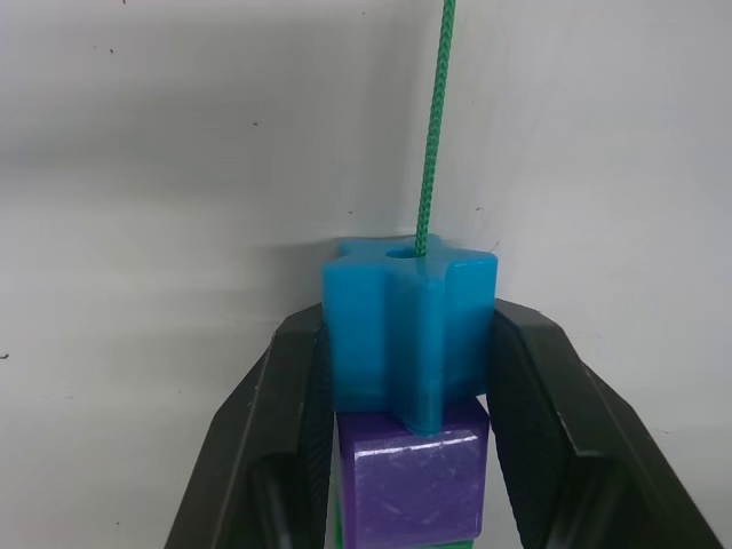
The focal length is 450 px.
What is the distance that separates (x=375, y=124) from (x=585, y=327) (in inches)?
2.98

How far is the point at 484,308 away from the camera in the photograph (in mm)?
83

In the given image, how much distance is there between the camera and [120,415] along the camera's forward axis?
4.64 inches

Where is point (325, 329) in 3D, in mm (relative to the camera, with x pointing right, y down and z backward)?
(-7, 10, -82)

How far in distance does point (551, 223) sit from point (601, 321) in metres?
0.032

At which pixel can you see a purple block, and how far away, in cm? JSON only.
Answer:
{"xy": [413, 475], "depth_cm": 8.3}

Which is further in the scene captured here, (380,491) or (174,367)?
(174,367)

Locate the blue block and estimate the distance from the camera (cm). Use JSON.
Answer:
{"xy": [407, 331], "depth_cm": 7.8}

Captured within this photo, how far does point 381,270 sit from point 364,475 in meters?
0.037

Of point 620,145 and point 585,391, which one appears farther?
point 620,145

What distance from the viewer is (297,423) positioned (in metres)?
0.061

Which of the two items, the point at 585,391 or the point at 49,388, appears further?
the point at 49,388

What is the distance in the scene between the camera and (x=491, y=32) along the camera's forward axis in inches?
3.70

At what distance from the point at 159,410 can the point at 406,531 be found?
7.1 centimetres

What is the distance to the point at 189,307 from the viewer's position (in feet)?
0.357

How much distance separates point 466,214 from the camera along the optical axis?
0.349ft

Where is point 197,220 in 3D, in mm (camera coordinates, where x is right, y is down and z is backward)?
(-39, -12, -102)

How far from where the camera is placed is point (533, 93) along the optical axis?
0.099 meters

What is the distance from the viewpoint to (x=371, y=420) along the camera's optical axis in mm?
86
